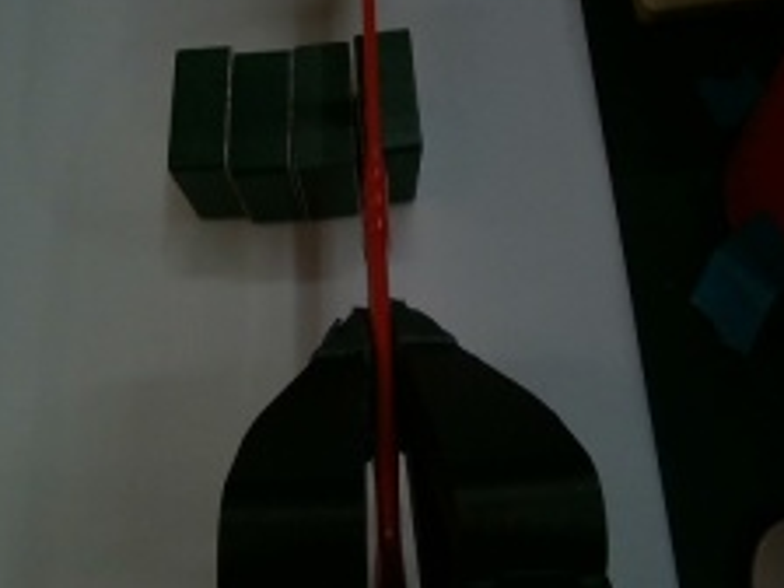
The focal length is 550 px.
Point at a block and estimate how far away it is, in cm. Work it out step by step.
Location: (197, 120)
Endpoints: (174, 136), (226, 132)
Span in pixels = √((226 - 174)² + (136 - 132)²) = 52 px
Actual span ≈ 1.9 cm
Depth = focal length · actual span / span in pixels = 550 · 1.9 / 52 = 20.1 cm
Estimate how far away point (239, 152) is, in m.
0.193
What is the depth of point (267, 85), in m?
0.199
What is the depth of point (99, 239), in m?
0.224
